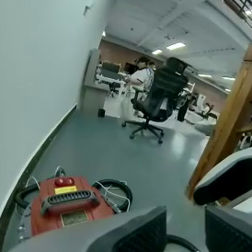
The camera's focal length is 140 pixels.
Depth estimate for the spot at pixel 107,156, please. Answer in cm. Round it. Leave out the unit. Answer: 140
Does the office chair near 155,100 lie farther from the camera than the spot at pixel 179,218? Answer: Yes.
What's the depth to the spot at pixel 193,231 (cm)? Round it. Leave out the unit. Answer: 67
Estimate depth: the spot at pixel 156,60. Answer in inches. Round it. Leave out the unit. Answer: 224
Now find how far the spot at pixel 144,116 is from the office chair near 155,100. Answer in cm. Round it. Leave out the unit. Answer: 31
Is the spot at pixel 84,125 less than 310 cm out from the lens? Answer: Yes.
